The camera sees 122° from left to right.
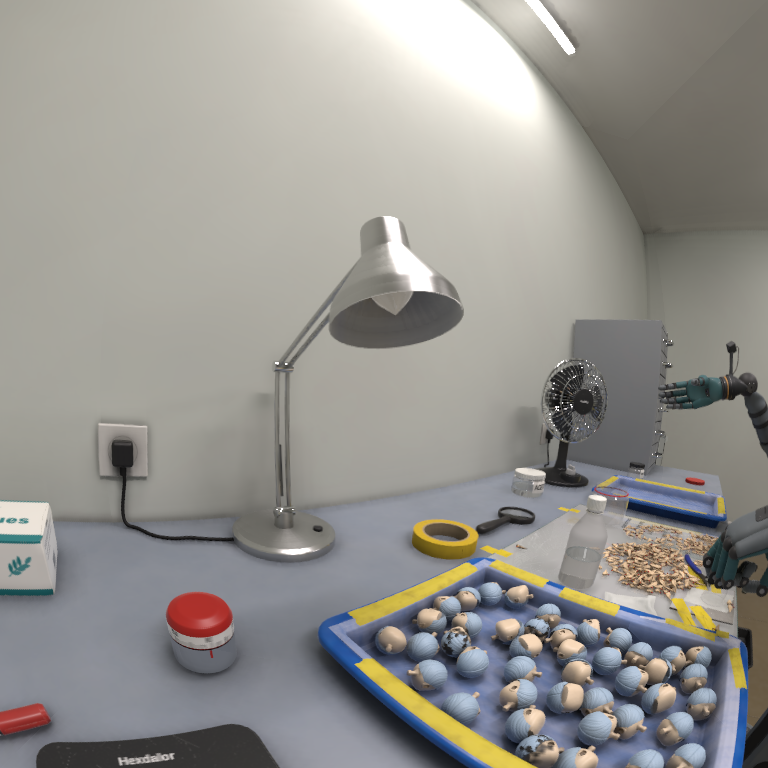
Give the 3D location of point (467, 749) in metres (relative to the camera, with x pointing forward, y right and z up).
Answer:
(0.148, 0.056, -0.244)

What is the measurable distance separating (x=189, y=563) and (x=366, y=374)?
19.55 inches

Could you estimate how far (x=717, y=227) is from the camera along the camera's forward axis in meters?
2.10

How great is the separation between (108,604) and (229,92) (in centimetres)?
82.6

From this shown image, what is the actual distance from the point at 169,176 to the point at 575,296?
1592 millimetres

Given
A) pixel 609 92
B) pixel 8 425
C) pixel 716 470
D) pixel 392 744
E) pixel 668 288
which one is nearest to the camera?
pixel 392 744

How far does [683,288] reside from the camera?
2.49 m

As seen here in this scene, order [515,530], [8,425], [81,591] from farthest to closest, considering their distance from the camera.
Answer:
1. [515,530]
2. [8,425]
3. [81,591]

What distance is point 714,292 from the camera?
2.24 metres

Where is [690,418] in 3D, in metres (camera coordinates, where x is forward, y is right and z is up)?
(2.423, 2.761, -0.311)

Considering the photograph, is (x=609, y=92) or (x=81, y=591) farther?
(x=609, y=92)

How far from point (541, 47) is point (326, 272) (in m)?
1.77

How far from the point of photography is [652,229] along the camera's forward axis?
103.29 inches

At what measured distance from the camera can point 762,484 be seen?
1779 mm

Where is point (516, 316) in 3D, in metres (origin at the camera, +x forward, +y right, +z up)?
(1.119, 0.435, 0.222)

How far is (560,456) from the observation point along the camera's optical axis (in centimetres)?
105.7

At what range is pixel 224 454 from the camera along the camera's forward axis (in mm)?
573

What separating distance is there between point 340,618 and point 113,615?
24.7 centimetres

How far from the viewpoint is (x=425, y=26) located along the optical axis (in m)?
0.77

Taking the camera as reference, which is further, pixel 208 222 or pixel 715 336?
pixel 715 336

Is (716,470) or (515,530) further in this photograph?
(716,470)

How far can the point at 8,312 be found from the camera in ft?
1.04

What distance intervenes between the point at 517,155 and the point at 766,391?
3008 mm
